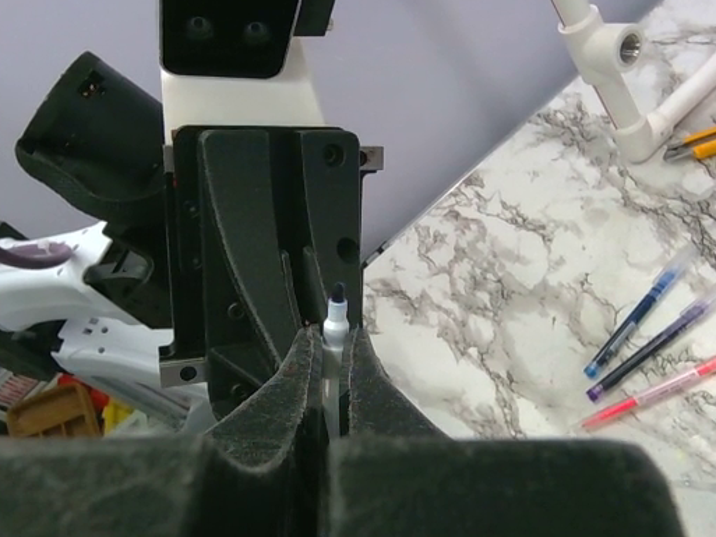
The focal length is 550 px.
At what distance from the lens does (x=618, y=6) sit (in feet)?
2.371

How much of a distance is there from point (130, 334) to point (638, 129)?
0.508 m

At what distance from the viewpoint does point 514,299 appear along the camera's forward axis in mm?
553

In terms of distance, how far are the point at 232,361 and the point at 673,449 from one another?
1.150 ft

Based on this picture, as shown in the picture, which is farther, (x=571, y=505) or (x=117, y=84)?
(x=117, y=84)

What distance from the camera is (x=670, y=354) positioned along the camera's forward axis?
42.5cm

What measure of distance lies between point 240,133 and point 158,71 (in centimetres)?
47.6

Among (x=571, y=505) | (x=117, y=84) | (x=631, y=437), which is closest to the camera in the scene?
(x=571, y=505)

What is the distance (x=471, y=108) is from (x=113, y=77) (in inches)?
22.37

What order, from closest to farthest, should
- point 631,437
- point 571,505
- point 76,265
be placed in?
point 571,505 < point 76,265 < point 631,437

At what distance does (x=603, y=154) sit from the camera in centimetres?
59.1

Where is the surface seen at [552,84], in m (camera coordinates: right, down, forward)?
(0.267, -0.254, 0.747)

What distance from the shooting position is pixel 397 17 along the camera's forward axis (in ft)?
2.092

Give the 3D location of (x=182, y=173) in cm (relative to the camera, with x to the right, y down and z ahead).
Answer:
(-5.7, -3.1, 17.8)

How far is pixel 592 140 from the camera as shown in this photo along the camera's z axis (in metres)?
0.614

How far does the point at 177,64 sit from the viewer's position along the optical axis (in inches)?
7.09

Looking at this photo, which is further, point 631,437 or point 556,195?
point 556,195

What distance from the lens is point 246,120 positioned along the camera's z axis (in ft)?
0.627

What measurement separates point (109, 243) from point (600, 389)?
38.1 cm

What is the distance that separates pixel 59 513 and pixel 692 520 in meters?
0.434

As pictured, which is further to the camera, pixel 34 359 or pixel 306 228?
pixel 34 359

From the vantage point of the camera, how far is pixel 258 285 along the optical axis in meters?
0.164

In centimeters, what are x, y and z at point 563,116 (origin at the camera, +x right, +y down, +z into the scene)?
(25.2, -18.7, 66.7)
